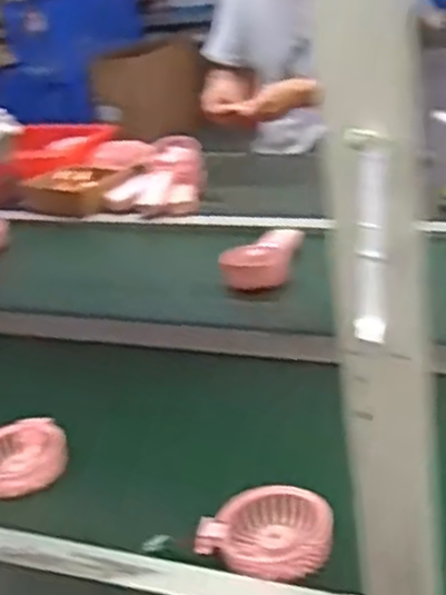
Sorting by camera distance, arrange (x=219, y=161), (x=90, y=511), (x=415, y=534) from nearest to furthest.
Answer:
(x=415, y=534)
(x=90, y=511)
(x=219, y=161)

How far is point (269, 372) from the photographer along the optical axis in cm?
126.6

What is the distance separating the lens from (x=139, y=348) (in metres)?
1.142

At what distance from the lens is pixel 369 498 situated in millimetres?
520

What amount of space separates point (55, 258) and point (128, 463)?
40.6cm

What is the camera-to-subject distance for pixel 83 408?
1.087 meters

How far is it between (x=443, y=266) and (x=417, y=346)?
79.9 cm

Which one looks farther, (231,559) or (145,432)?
(145,432)

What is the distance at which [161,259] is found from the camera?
1.438 meters

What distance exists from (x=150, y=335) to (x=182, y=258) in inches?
9.98

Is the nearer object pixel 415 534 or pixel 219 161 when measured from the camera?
pixel 415 534

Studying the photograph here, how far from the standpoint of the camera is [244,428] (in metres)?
1.256

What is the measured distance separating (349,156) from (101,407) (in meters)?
0.746

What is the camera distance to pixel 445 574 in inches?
22.76

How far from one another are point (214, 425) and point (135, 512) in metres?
0.167

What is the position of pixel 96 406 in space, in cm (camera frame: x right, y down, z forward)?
(-16.4, 14.2, 110.1)

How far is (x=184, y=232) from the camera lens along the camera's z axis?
4.869 ft

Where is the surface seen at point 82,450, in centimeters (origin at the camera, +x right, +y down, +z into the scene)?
(-18.0, 19.8, 109.1)

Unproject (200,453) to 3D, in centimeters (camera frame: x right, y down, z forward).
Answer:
(-3.2, 22.6, 121.9)

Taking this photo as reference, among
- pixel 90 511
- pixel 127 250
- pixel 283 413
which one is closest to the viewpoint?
pixel 90 511

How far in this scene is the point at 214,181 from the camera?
5.271ft

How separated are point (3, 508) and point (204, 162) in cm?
79.0

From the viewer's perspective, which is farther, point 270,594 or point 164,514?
point 164,514
